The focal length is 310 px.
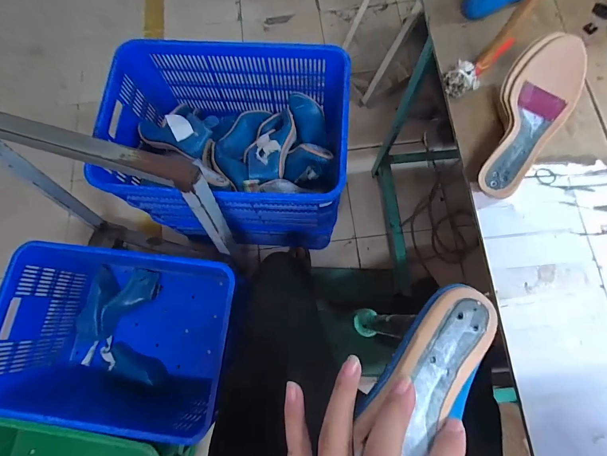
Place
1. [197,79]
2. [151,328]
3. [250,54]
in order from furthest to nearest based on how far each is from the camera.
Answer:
[151,328] → [197,79] → [250,54]

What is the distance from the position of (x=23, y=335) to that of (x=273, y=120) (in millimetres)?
996

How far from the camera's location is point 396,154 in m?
1.26

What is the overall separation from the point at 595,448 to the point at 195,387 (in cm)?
97.0

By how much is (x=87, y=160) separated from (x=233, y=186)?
0.36 meters

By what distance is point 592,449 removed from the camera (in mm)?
412

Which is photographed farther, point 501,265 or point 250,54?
point 250,54

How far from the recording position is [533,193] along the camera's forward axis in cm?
50.1

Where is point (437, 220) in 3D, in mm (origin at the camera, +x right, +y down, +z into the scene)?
(550, -30, 1275)

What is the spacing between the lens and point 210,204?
659 millimetres

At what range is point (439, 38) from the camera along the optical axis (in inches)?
23.07

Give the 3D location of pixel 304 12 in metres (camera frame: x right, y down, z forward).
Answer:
(0.003, -1.157, 1.666)

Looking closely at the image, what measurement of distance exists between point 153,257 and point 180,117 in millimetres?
385

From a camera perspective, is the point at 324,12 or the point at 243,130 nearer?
the point at 243,130

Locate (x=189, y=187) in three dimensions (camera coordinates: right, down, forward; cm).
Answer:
(-21.3, -7.5, 58.0)

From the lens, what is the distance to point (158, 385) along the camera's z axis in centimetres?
99.6

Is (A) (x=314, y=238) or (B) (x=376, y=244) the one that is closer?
(A) (x=314, y=238)

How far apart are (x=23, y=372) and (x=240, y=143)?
3.122ft

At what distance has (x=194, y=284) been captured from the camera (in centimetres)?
111.2

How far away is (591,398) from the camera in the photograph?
428 mm

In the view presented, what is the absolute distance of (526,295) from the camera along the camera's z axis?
46.2 centimetres

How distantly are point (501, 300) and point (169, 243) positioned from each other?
3.425ft

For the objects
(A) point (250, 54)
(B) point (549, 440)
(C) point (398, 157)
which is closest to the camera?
(B) point (549, 440)
